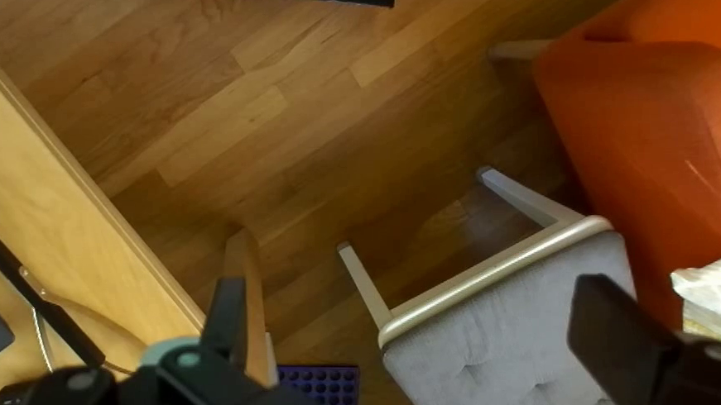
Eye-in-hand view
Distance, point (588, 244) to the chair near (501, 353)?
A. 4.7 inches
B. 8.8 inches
B

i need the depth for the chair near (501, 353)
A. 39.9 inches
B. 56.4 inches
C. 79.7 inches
A

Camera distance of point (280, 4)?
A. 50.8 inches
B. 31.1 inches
A

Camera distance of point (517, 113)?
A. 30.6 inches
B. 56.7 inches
B

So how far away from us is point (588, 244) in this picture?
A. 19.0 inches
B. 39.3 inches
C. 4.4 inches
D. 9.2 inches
B

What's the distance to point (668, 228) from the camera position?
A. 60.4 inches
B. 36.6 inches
B

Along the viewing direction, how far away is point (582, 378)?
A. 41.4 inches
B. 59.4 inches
A

